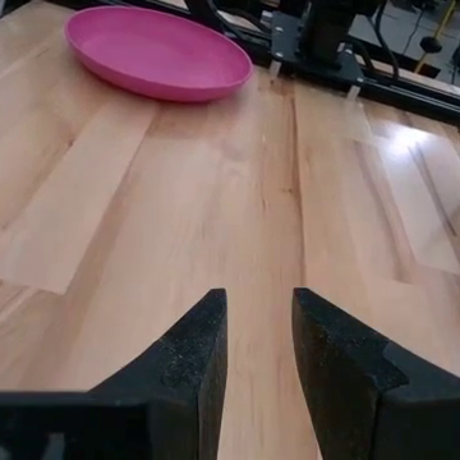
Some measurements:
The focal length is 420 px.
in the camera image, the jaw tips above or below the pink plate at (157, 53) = Below.
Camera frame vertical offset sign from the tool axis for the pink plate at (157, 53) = Up.
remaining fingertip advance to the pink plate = 0.408 m.
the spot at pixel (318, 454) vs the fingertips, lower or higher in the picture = Lower.
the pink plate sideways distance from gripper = Left by 0.087 m.
